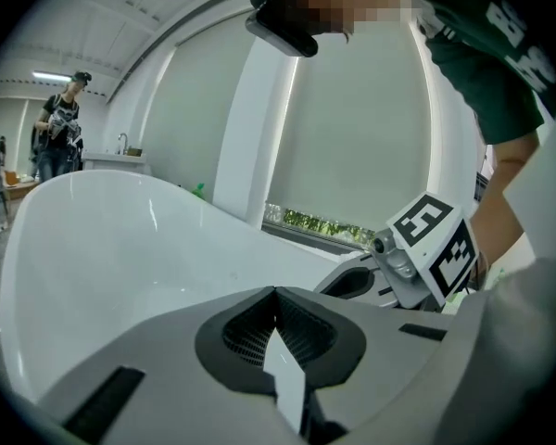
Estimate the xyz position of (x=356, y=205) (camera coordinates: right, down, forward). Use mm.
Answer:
(359, -78, 594)

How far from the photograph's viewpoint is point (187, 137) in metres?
0.85

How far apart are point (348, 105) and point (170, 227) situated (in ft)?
3.57

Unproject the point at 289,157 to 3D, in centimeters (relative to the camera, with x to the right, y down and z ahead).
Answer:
(5.9, -32.3, 65.0)

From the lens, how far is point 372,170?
0.55 m

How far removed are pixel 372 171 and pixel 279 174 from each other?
0.44 m

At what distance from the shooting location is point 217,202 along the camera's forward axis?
62.2 centimetres

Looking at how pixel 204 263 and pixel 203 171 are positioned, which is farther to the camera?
pixel 203 171

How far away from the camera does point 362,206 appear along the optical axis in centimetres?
58.5

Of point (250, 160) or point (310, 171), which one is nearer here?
point (250, 160)

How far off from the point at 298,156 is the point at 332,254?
0.56 metres

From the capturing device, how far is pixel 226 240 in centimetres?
54.4

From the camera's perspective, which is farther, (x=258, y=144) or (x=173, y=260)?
(x=173, y=260)

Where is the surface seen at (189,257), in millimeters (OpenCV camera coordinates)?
(-430, 172, 599)

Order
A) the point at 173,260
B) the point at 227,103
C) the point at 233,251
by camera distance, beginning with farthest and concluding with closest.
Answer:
the point at 227,103
the point at 173,260
the point at 233,251

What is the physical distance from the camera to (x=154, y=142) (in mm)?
978

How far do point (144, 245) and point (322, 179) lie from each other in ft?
3.15

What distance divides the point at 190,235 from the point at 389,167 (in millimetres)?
987

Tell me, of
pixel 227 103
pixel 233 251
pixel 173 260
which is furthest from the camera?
pixel 227 103

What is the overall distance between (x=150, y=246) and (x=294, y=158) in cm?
87.4

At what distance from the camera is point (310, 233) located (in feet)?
2.68

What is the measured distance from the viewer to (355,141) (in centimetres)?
54.7

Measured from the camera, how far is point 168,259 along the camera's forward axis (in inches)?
23.80
